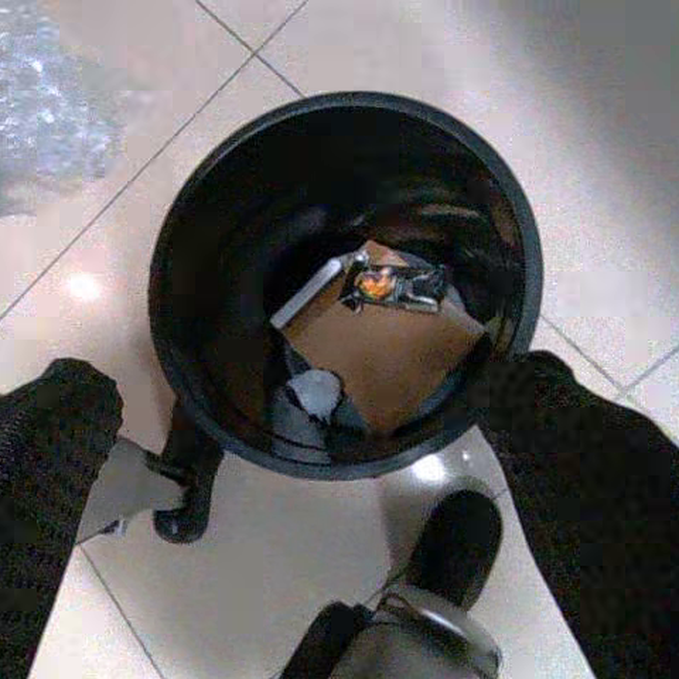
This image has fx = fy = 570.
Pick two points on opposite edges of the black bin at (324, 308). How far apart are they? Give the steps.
True span ≈ 25.0 cm
Edges: (223, 446), (461, 123)
Span in the image = √((461 - 223)² + (446 - 123)²) = 401 px
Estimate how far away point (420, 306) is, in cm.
52.3
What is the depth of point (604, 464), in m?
0.072
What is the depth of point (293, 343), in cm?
56.6
